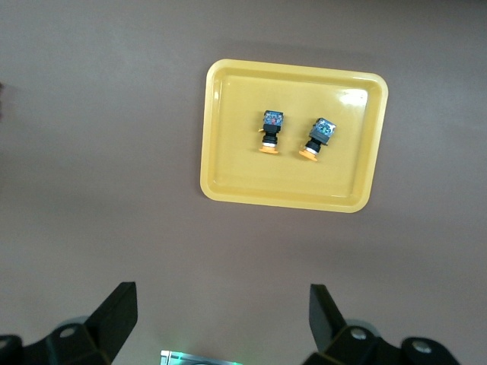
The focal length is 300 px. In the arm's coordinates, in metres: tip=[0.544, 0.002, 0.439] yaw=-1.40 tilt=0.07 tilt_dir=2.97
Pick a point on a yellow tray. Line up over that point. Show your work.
Yellow tray: at (239, 174)
Spot straight below the gripper: (243, 172)
Offset right in the image ≈ -0.008 m
Offset up in the image ≈ -0.005 m
Image right, in the arm's axes = (cos(yaw), sin(yaw)) = (cos(-1.40), sin(-1.40)) = (0.170, -0.985)
Image up, in the arm's axes = (-sin(yaw), cos(yaw)) = (0.985, 0.170)
Move = offset right × image right + offset up × image up = -0.008 × (0.170, -0.985) + (-0.005) × (0.985, 0.170) = (-0.006, 0.007) m
Target = tip + move = (0.544, 0.002) + (-0.006, 0.007) = (0.538, 0.009) m
Length of the move = √((-0.006)² + 0.007²) = 0.009 m
Lined up before the move (within 0.02 m)? 0.009 < 0.02, so yes
